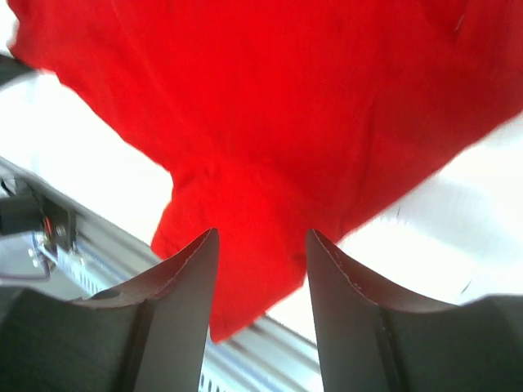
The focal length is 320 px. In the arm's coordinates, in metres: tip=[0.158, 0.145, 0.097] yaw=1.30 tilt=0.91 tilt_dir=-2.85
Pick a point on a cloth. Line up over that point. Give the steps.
Cloth: pixel (292, 116)
Going straight down, the gripper lands at: (329, 211)
Offset right in the image ≈ -0.030 m
Offset up in the image ≈ 0.064 m
Image right, in the arm's axes = (cos(yaw), sin(yaw)) = (cos(1.30), sin(1.30)) = (0.267, 0.964)
Image up, in the arm's axes = (-sin(yaw), cos(yaw)) = (-0.964, 0.267)
Move = offset right * image right + offset up * image up = -0.030 * (0.267, 0.964) + 0.064 * (-0.964, 0.267) = (-0.070, -0.012) m
Target = tip + move = (0.158, 0.145) + (-0.070, -0.012) = (0.088, 0.133) m
Distance to move = sqrt((-0.070)^2 + (-0.012)^2) = 0.071 m
Already lined up (within 0.02 m)? 0.071 >= 0.02, so no
